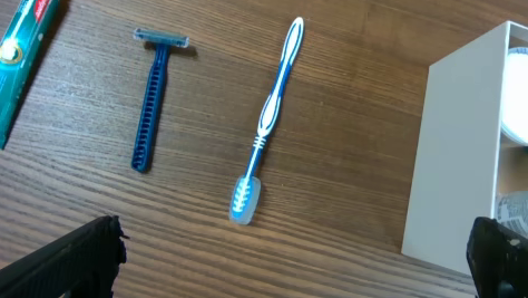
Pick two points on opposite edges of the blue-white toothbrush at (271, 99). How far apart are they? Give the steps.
Physical size ≈ 17.9 cm
Opposite edges: (238, 223), (292, 24)
Apparent size = √((292 − 238)² + (223 − 24)²) = 206 px
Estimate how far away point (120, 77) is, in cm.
29.5
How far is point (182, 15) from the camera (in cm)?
31.9
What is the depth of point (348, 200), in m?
0.314
